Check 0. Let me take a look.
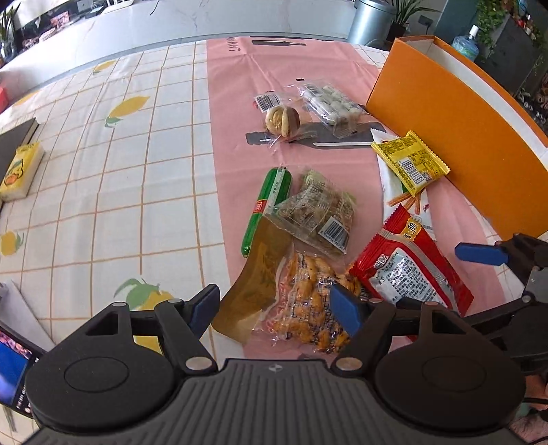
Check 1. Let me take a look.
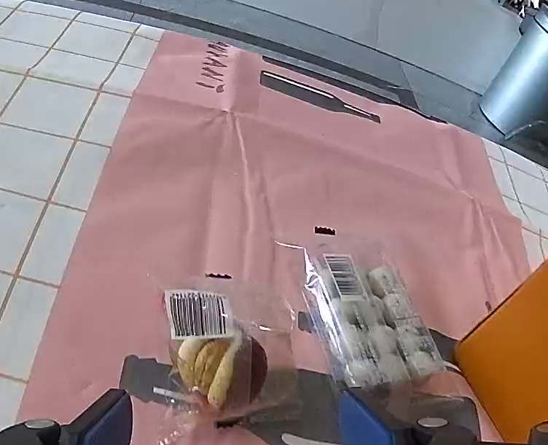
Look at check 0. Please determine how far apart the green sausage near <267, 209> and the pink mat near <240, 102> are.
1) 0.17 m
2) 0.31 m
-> 1
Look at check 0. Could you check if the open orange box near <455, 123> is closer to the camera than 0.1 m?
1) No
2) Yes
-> 1
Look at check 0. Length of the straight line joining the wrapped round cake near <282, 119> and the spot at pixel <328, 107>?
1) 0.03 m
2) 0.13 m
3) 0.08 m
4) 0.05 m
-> 3
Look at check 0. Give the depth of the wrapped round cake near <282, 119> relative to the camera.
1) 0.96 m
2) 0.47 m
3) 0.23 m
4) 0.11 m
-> 3
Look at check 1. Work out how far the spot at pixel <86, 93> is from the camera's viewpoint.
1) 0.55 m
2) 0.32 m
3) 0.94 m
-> 2
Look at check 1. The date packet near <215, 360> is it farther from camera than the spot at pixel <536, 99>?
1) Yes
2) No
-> 2
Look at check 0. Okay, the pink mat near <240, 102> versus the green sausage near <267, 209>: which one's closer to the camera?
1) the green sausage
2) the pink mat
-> 1
